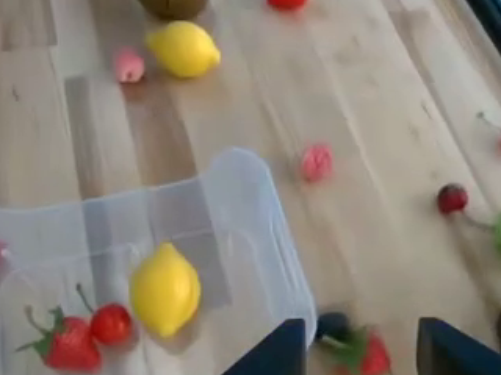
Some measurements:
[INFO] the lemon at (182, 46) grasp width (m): 0.044
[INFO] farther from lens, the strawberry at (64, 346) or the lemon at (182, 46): lemon
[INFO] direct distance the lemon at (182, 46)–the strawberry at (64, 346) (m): 0.246
